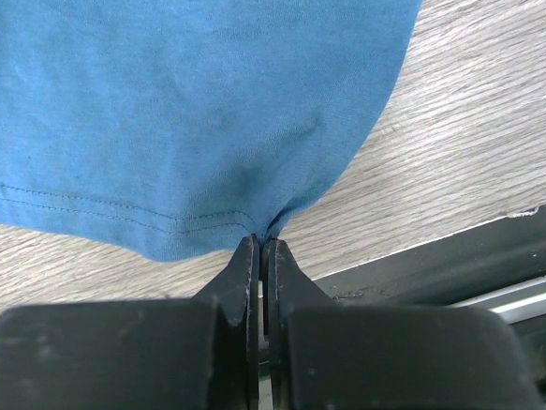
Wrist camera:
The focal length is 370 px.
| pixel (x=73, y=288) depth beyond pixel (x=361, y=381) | 5.8in |
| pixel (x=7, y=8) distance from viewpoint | 5.8in |
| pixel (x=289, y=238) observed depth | 6.6in |
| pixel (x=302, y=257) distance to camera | 6.7in |
